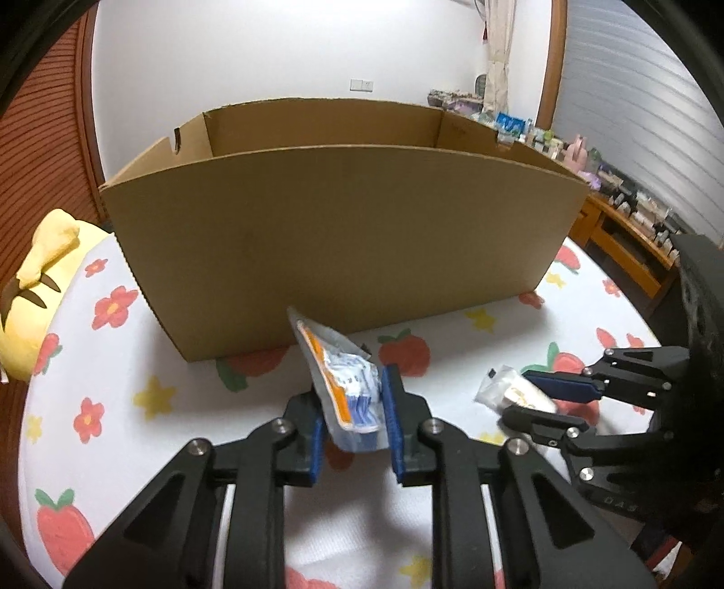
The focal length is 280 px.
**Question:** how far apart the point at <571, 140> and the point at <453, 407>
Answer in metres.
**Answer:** 2.001

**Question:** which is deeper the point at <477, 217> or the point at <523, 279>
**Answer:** point at <523, 279>

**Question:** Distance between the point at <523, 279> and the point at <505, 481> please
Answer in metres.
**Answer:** 0.198

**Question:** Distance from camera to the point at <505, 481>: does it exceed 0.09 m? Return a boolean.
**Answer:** False

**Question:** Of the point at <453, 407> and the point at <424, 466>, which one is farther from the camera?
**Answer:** point at <453, 407>

